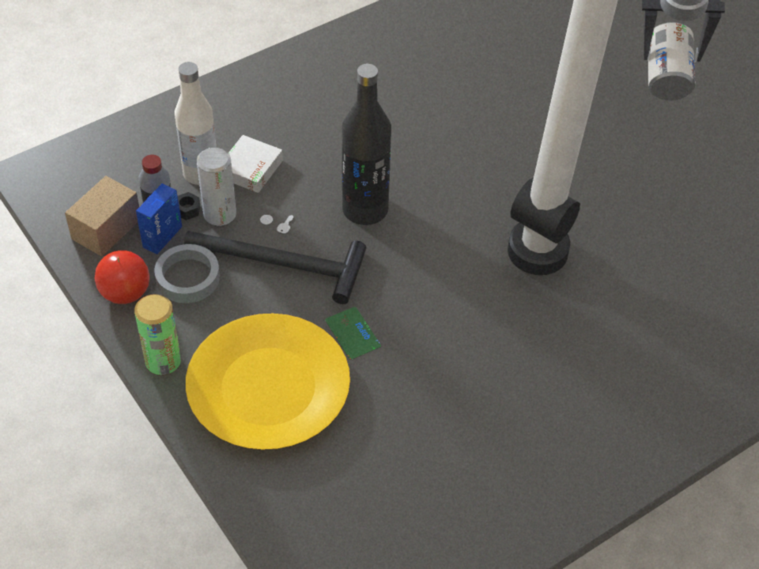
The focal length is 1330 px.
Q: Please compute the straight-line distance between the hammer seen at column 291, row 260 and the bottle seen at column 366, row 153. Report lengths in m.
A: 0.21
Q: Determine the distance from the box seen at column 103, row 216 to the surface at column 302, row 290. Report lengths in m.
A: 0.33
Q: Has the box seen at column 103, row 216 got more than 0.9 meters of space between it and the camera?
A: yep
